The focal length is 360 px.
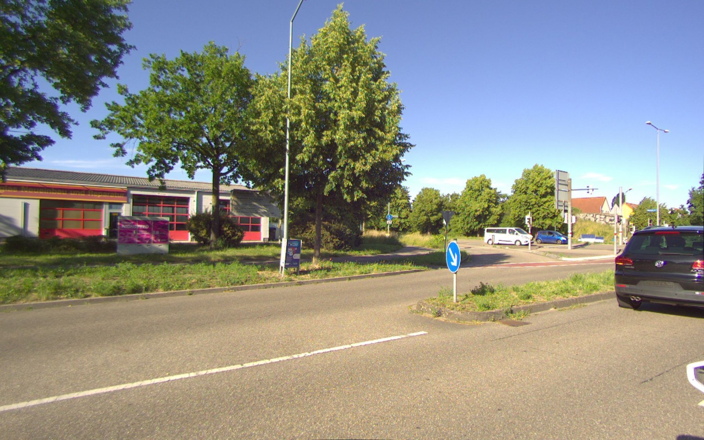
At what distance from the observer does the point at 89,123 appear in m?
16.4

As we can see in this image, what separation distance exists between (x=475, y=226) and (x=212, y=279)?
215ft

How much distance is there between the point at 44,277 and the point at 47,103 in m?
4.11

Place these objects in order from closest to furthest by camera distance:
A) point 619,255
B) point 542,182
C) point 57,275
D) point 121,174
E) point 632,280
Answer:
point 632,280 → point 619,255 → point 57,275 → point 121,174 → point 542,182

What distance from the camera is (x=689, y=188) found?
6591 centimetres

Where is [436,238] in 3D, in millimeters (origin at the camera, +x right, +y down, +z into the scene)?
(8102, 1529, 35932)

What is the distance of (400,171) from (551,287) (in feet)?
21.9

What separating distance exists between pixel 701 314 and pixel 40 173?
111 ft

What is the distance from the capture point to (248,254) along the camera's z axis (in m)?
17.5

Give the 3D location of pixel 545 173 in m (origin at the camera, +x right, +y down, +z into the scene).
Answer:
(32.30, -8.05, 61.17)

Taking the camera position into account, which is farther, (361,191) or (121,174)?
(121,174)

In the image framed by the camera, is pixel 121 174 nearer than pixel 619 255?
No

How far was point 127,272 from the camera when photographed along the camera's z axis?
31.3 ft

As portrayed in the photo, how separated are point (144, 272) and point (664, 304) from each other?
1281 cm

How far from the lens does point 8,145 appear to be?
15.0m

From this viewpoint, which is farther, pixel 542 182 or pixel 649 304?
pixel 542 182

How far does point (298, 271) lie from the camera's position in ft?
39.3

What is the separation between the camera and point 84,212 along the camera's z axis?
25.6 metres

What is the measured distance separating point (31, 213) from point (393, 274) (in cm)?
2535

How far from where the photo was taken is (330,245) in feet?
72.3

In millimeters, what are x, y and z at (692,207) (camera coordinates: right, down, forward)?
(58221, -2475, 62216)

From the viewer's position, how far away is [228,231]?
777 inches

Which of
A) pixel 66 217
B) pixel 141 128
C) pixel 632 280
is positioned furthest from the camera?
pixel 66 217
